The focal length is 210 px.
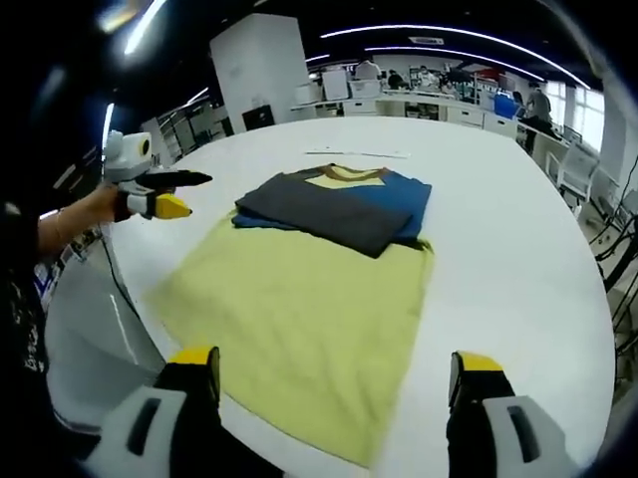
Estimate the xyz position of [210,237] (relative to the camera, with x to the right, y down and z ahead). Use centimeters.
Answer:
(-21.5, -3.2, 33.4)

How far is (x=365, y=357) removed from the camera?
0.163 metres

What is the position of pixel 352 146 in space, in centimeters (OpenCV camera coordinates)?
(6.3, -30.9, 54.1)

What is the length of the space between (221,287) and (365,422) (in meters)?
0.226

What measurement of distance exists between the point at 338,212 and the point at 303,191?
103 millimetres

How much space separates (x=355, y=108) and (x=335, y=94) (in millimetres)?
333

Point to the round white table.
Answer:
(518, 249)

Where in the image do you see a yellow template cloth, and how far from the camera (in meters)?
(299, 309), 0.208 meters

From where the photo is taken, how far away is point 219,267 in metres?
0.273

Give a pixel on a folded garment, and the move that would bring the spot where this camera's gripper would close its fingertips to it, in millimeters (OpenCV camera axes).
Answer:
[339,204], offset (3, -134, 193)

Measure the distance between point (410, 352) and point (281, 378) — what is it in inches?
4.49

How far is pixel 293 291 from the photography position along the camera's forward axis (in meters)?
0.225

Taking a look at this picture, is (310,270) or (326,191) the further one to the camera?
(326,191)

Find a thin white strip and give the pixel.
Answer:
(359,153)

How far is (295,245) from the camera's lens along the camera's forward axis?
0.277 metres

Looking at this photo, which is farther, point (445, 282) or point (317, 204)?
point (317, 204)

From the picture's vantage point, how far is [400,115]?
11.673 ft

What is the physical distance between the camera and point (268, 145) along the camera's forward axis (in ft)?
2.437

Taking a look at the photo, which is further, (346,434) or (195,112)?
(195,112)

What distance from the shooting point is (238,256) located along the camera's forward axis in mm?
283

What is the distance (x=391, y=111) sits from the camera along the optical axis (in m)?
2.231
